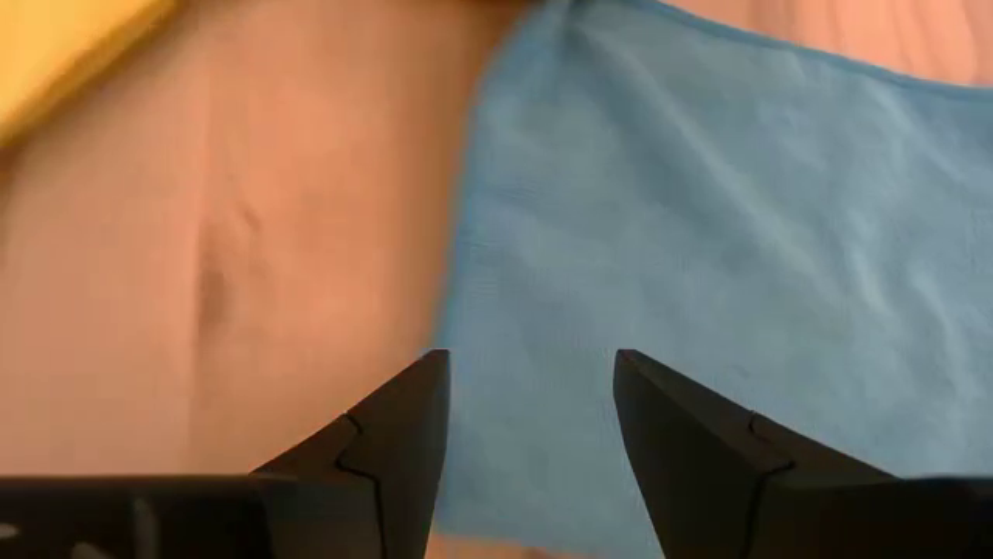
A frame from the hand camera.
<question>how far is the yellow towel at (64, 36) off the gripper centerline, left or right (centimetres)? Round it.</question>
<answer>13 cm to the left</answer>
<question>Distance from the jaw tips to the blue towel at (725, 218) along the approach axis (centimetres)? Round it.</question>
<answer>9 cm</answer>
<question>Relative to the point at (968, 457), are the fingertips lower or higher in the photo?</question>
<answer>higher</answer>
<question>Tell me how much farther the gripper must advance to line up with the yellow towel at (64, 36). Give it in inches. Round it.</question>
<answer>2 in</answer>
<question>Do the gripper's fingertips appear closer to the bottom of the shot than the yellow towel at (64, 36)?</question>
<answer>yes</answer>
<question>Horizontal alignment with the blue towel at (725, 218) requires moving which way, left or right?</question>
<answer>right</answer>
